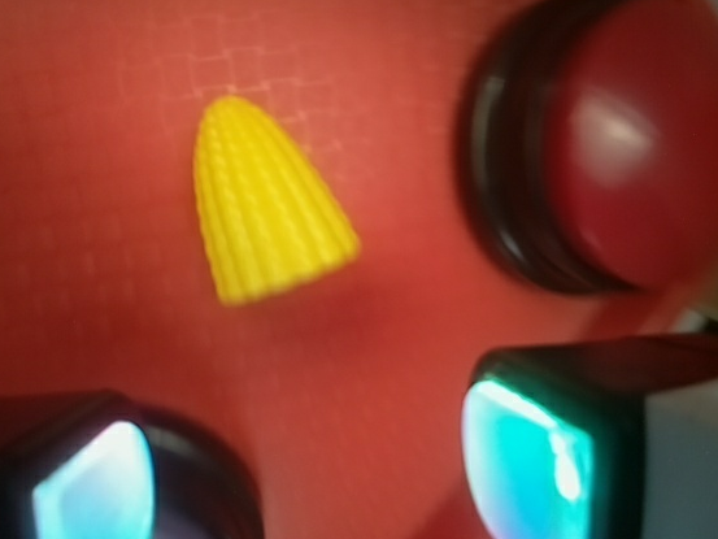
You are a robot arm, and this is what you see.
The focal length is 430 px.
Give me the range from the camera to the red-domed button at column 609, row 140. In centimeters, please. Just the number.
11.1

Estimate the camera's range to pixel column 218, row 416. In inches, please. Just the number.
4.8

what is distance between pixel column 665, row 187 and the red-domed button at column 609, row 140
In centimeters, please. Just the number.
2.4

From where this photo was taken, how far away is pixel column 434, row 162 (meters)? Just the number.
0.128

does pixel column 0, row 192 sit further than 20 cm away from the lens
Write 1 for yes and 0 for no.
0

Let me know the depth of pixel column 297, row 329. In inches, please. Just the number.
4.9

